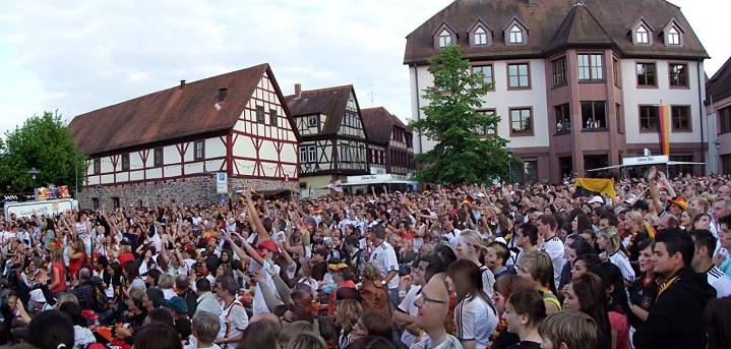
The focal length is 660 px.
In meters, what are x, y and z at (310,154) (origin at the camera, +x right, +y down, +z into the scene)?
(-4.42, -1.64, 52.89)

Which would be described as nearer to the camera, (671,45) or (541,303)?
(541,303)

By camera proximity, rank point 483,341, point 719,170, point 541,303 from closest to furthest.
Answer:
point 541,303
point 483,341
point 719,170

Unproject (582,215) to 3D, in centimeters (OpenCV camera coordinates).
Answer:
(284, 53, 862)

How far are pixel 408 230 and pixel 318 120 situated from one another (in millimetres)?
40794

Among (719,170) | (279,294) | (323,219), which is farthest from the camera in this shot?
(719,170)

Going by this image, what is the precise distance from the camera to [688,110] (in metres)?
43.0

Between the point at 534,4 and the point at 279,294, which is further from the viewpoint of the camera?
the point at 534,4

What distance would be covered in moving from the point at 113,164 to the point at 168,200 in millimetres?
7775

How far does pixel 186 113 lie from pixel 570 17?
2538cm

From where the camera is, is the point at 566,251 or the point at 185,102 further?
the point at 185,102

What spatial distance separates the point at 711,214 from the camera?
9.62m

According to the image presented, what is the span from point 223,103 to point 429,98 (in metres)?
14.3

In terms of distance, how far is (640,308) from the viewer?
17.1 feet

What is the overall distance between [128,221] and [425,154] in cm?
1805

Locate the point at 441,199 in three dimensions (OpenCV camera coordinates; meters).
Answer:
(1.97, 0.66, 17.02)

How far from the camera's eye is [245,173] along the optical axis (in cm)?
4078

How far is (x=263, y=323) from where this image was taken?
4.82 metres

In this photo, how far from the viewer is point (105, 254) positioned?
14731 mm

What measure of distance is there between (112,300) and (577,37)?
116 ft

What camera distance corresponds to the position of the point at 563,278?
276 inches

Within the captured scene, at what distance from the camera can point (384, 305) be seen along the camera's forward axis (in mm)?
6561

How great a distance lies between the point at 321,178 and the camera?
172ft
